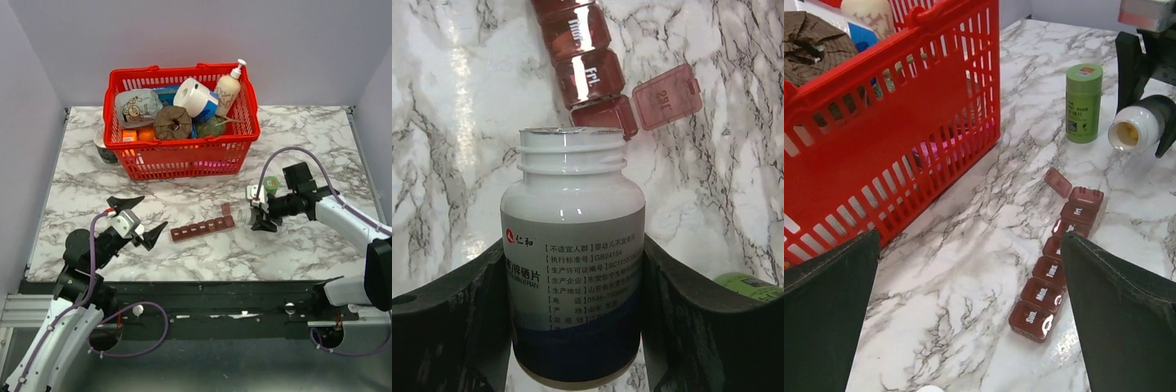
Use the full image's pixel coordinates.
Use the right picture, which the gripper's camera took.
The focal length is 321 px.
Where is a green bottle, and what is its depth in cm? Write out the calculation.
Pixel: (1083, 102)
Edges: (1084, 64), (1084, 143)
Size in pixels = 143 - 64 = 79 px
True size ≈ 11.5 cm
Distance from the camera = focal length * true size / size in pixels = 321 * 11.5 / 79 = 46.7 cm
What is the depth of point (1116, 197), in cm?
41.8
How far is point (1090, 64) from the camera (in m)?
0.45
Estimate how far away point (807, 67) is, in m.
0.28
